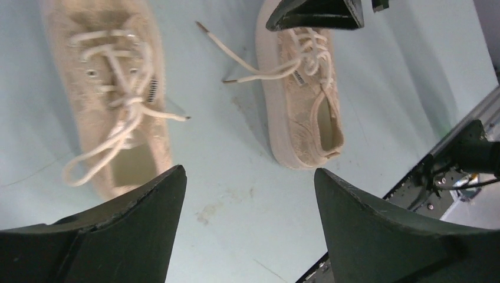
Which way must the shoe at 294,50 move, left or right in the image, to line up with the gripper?
=> left
Which direction on screen, down or up, brings the thin dark scratch at 256,260 to the shoe at 294,50?
=> up
